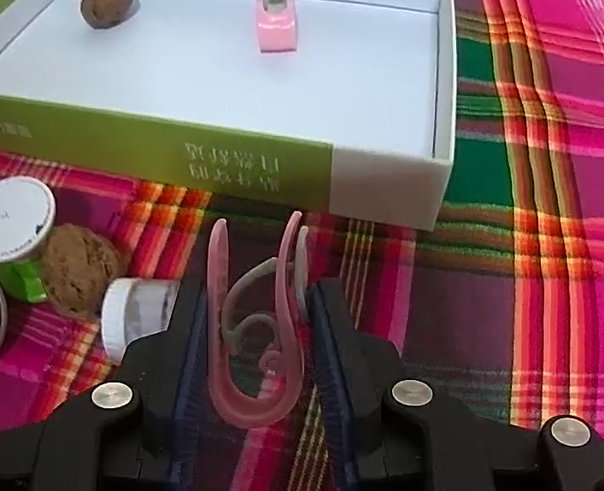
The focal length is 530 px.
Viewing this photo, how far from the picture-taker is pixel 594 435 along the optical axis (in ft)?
0.233

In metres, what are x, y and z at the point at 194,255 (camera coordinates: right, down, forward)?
(-0.037, 0.004, 0.180)

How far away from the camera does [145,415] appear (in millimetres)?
78

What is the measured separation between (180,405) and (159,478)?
0.014 meters

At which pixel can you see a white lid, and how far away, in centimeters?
[11, 219], 15.1 centimeters

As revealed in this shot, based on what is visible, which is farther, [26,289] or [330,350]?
[26,289]

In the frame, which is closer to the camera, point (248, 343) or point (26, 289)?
point (248, 343)

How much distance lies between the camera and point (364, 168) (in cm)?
16.3

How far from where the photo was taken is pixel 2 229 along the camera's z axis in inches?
5.84

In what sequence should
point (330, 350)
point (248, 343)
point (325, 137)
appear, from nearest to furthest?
point (330, 350) → point (248, 343) → point (325, 137)

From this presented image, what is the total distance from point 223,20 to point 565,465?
25.6 centimetres

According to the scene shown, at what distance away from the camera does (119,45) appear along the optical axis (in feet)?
0.817

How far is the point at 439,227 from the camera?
0.606 feet

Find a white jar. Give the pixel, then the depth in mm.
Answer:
[135, 316], 140 mm

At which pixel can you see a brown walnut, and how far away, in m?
(81,269), 0.146 m

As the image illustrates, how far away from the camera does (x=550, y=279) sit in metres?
0.171

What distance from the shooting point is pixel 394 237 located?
18.3 cm

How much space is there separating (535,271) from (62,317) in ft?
0.537

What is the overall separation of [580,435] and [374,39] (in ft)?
0.718

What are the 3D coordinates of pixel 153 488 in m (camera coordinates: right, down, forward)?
(-0.021, 0.037, 0.071)

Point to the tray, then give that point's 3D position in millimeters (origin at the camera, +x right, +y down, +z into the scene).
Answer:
[173, 149], at (-44, -33, 176)

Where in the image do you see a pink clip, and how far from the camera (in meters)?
(259,324), 0.128 meters
